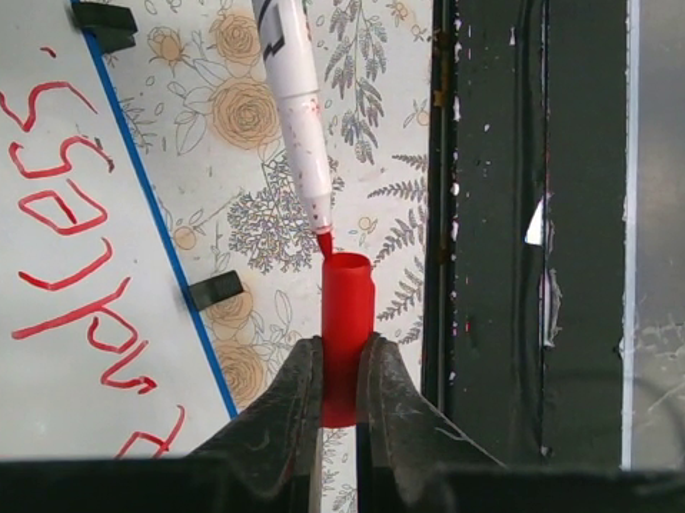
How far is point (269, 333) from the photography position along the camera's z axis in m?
0.348

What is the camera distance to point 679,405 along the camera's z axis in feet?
1.323

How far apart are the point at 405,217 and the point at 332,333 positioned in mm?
237

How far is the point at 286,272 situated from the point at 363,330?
0.217 m

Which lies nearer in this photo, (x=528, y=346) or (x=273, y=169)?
(x=273, y=169)

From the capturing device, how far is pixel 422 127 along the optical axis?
37.1 centimetres

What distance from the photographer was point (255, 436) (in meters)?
0.084

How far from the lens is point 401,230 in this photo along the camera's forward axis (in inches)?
14.42

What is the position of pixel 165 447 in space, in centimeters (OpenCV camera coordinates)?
(-8.0, 8.7, 27.6)

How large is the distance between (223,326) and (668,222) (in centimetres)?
29.7

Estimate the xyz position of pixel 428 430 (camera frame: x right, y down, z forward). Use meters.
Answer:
(0.012, 0.025, 0.086)

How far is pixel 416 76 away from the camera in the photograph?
371 mm

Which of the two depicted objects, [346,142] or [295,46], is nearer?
[295,46]

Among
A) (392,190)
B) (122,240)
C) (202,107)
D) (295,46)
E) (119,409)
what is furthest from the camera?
(392,190)

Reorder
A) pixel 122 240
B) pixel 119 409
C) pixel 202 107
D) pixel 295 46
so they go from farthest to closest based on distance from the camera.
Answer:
pixel 202 107, pixel 122 240, pixel 119 409, pixel 295 46

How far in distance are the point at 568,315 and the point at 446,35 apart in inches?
7.47

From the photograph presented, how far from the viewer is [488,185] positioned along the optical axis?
1.240ft

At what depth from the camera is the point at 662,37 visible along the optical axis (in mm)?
406

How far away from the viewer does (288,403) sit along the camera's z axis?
97mm

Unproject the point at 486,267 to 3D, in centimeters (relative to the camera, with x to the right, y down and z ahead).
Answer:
(8.9, 0.7, 37.7)

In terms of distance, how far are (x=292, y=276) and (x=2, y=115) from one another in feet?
0.533

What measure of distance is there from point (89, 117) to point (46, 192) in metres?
0.049

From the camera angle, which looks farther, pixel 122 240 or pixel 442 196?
pixel 442 196
